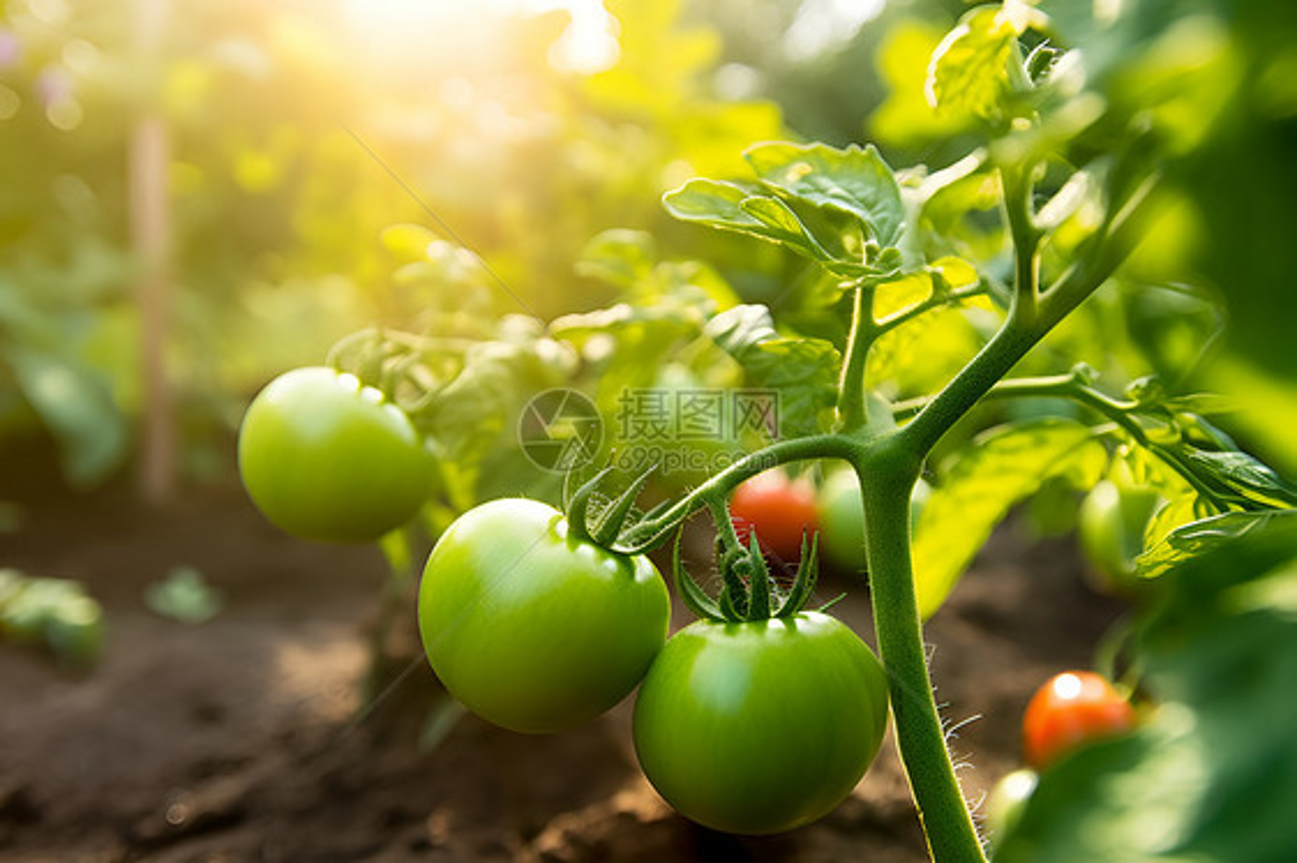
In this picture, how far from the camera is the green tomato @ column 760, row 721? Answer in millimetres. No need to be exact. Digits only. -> 363
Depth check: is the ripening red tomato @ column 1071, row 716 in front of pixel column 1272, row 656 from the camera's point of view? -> no
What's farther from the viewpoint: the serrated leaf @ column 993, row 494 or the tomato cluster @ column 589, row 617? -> serrated leaf
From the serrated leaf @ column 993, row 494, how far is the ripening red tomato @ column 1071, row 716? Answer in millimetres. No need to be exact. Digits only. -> 187
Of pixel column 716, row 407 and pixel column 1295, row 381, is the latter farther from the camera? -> no
